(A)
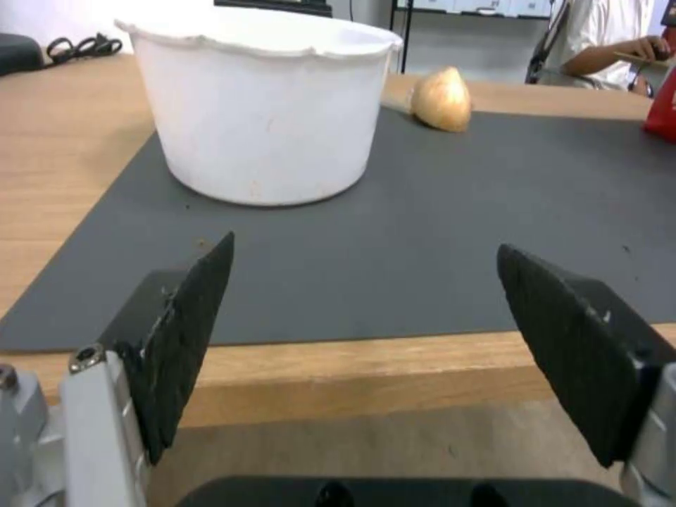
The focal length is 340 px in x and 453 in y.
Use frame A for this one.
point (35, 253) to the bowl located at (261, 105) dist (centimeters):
16.4
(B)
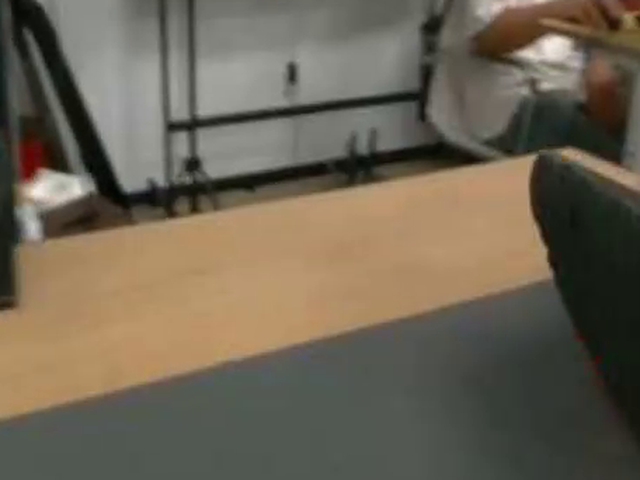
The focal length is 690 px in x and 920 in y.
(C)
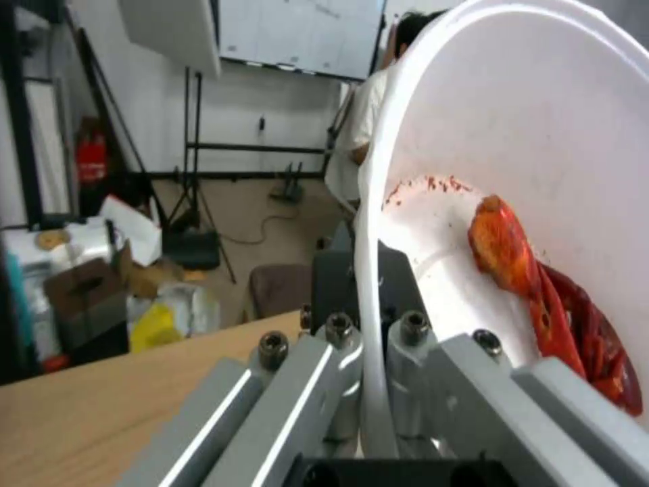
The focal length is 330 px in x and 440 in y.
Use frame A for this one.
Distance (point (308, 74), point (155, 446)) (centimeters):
20.6
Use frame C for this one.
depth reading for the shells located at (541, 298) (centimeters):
19.9
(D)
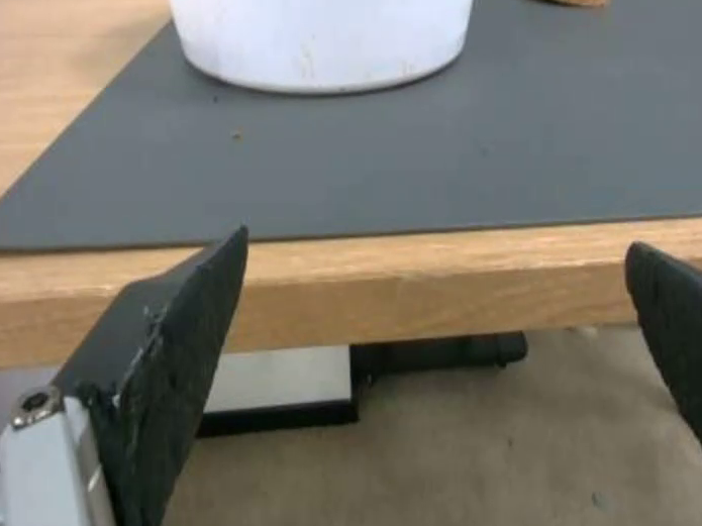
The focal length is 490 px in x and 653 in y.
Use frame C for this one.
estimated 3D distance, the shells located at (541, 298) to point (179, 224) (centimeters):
226.5
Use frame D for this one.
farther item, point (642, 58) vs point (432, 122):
point (642, 58)
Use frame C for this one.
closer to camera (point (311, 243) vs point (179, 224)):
point (179, 224)
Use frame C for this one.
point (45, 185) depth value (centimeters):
132.5
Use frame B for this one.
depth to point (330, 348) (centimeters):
58.7
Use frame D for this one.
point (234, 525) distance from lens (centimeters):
100.8
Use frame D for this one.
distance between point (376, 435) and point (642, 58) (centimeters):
89.6
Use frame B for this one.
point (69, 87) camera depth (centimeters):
222.2
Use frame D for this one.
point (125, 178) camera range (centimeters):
22.6
